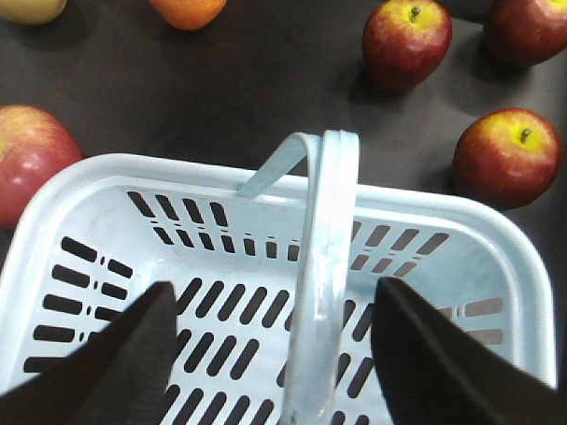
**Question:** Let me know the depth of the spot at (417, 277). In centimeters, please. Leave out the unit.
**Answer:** 33.2

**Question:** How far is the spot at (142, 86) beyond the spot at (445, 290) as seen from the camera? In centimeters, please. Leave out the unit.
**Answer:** 13.3

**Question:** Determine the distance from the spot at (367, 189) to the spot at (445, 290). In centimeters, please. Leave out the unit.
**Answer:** 11.5

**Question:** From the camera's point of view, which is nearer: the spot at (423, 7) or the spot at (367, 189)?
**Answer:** spot at (367, 189)

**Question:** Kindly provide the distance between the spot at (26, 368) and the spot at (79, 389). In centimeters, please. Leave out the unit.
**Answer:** 21.4

